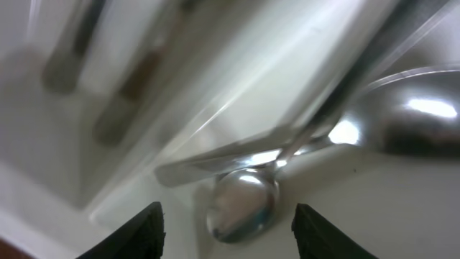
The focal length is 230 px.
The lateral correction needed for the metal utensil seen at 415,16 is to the right.
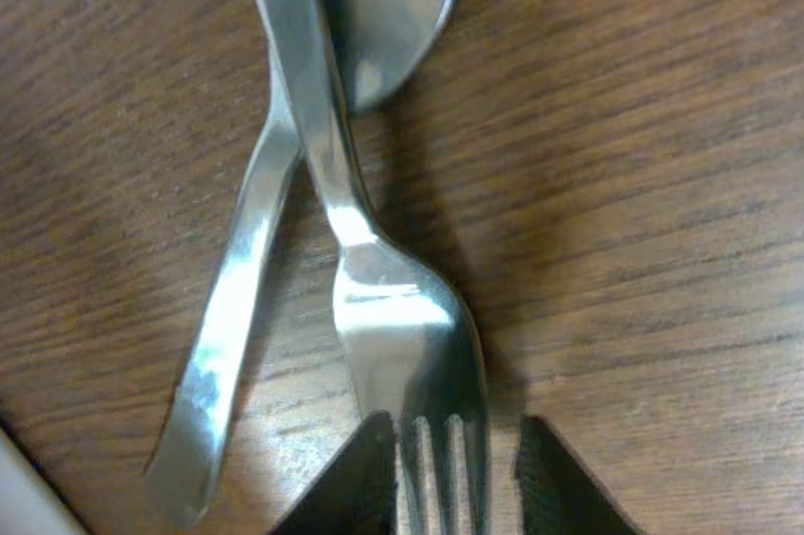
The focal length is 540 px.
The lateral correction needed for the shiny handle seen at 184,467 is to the left.
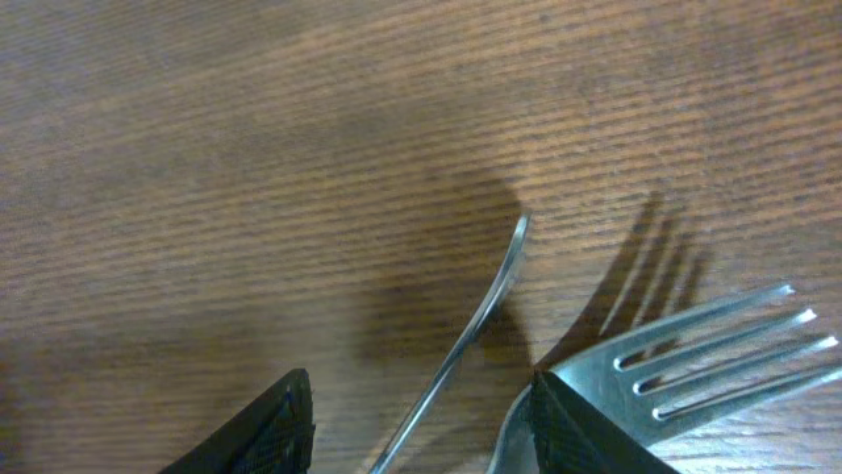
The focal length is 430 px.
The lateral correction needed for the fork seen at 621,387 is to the right.
